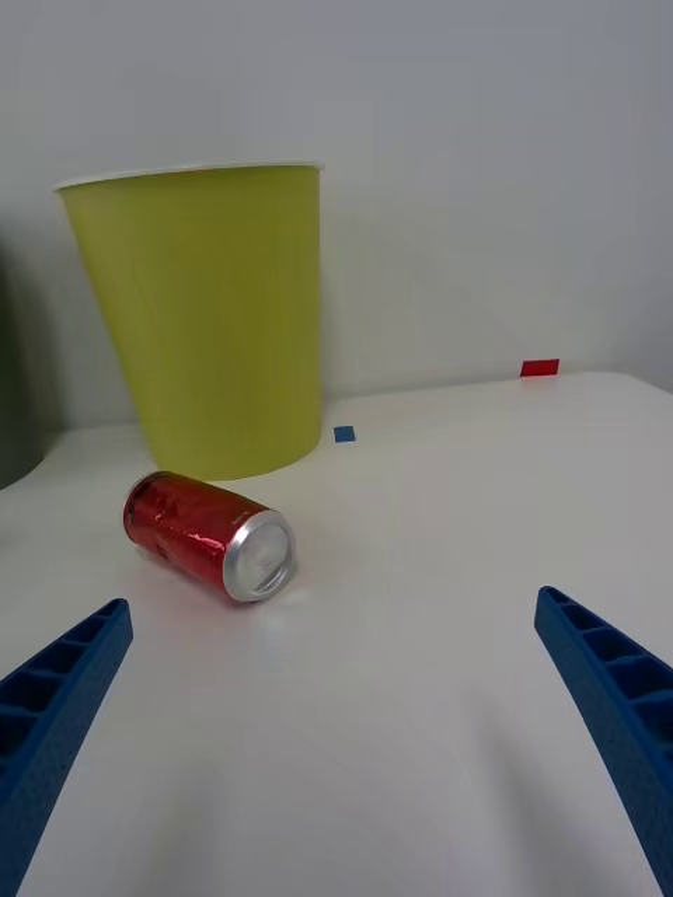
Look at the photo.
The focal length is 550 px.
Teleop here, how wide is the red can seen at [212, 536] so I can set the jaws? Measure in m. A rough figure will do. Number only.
0.05
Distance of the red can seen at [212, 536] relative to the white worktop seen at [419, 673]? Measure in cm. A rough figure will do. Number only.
13
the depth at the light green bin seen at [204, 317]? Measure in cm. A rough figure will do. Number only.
39
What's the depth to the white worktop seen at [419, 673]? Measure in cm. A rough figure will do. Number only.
25
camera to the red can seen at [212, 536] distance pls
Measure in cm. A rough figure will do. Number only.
29
